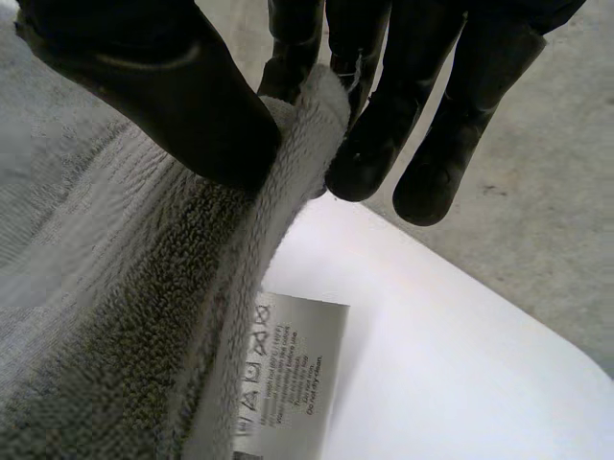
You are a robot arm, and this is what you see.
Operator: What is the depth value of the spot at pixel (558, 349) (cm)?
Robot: 44.3 cm
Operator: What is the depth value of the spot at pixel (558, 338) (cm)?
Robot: 46.4 cm
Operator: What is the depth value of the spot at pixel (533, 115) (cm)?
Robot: 42.7 cm
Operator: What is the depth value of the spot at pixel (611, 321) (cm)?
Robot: 45.3 cm
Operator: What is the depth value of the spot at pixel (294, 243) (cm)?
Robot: 38.3 cm
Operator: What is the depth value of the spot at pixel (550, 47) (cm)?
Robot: 40.5 cm
